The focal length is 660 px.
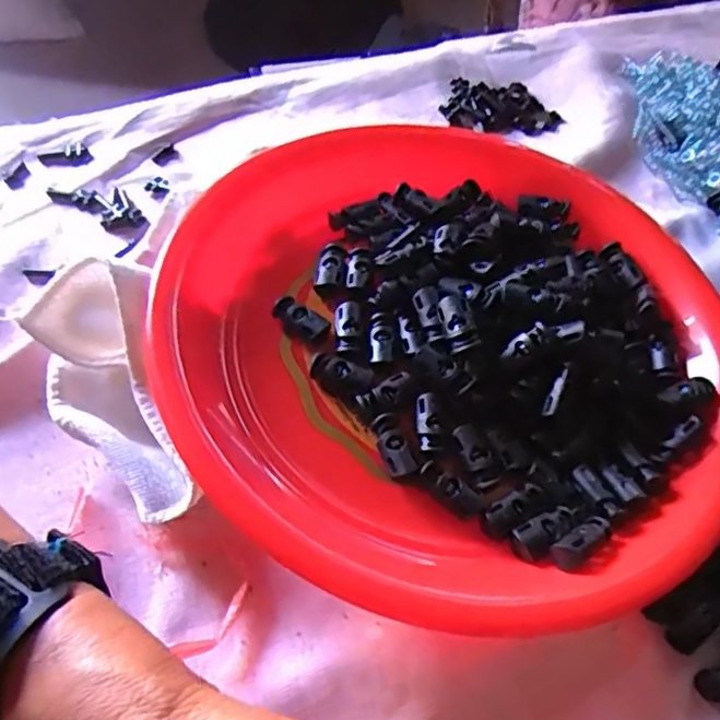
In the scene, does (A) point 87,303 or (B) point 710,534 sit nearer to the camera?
(B) point 710,534

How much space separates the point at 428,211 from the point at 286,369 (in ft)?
0.368

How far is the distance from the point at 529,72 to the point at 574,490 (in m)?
0.296

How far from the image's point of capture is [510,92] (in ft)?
1.391

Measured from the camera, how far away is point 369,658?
9.49 inches

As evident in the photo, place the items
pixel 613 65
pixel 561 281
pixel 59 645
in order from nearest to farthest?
pixel 59 645, pixel 561 281, pixel 613 65

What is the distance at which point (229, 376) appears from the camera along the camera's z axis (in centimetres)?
27.8

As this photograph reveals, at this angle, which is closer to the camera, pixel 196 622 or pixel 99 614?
pixel 99 614

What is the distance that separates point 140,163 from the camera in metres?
0.387

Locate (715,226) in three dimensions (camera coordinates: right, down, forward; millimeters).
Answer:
(196, -74, 375)

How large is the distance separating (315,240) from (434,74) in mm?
172

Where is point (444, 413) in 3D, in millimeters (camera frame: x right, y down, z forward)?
(35, 22, 277)

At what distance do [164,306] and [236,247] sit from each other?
55 mm

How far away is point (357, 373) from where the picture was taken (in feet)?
0.928

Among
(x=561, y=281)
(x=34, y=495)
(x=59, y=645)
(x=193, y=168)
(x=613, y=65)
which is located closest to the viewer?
(x=59, y=645)

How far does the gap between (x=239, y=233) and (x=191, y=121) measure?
0.441ft

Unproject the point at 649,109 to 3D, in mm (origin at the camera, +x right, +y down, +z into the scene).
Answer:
(177, -153, 415)

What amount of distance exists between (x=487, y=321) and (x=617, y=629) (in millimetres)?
132

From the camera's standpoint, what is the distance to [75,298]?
0.920ft

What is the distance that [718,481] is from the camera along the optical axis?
0.886ft

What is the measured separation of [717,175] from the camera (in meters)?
0.380

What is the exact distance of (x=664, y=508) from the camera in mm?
265
